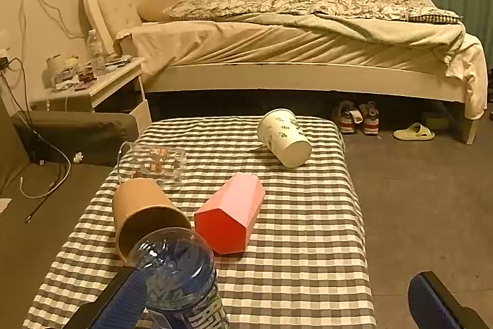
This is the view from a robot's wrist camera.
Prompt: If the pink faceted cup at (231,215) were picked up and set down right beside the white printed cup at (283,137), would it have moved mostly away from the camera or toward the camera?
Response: away from the camera

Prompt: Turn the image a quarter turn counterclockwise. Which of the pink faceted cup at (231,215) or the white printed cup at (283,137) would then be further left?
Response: the white printed cup

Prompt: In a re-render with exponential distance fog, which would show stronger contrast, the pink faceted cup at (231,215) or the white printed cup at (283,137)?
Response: the pink faceted cup

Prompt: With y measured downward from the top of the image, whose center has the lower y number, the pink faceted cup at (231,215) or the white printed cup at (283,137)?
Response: the white printed cup

